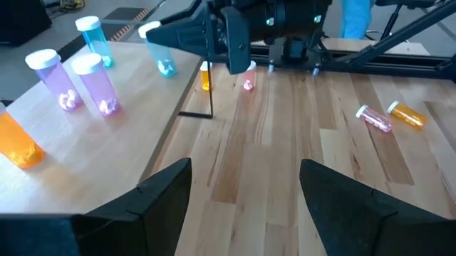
Question: Describe the orange bottle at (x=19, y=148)'s position with the gripper's fingertips as the reference point: three values x, y, z in inches, camera axes x right, y down, z forward.
Answer: -7.4, -0.1, 3.4

